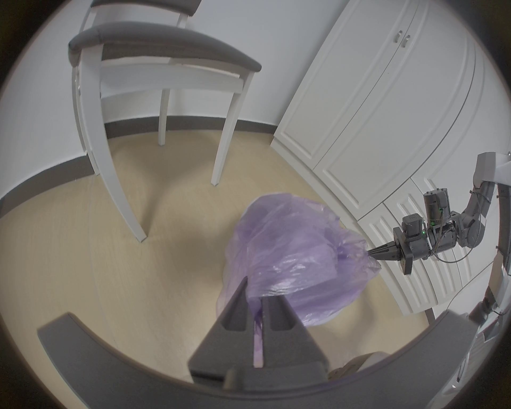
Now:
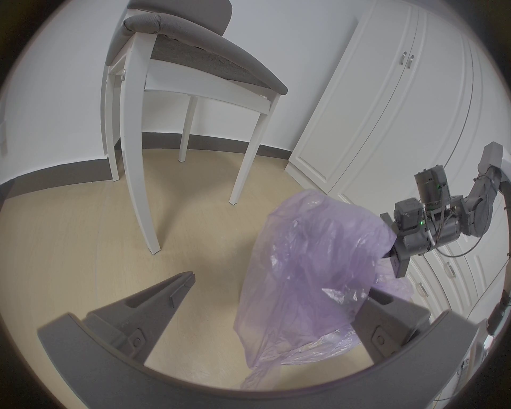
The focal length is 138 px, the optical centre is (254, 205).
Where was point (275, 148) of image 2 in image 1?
[259, 123]
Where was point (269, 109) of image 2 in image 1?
[242, 88]
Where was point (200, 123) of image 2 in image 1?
[178, 103]
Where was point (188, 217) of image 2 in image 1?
[170, 202]
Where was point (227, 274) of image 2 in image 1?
[211, 254]
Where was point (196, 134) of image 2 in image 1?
[174, 114]
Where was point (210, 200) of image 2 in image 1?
[192, 182]
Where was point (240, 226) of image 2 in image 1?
[222, 206]
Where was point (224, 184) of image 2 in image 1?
[205, 165]
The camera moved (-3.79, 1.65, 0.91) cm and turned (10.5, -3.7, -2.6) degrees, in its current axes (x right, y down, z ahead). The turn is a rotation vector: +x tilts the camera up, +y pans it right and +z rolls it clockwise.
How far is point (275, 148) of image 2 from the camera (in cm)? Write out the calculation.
Match in image 1: (259, 123)
Lens distortion: too large to triangulate
Depth by eye ≈ 113.0 cm
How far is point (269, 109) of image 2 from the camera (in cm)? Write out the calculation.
Match in image 1: (242, 88)
Lens distortion: too large to triangulate
Depth by eye ≈ 33.3 cm
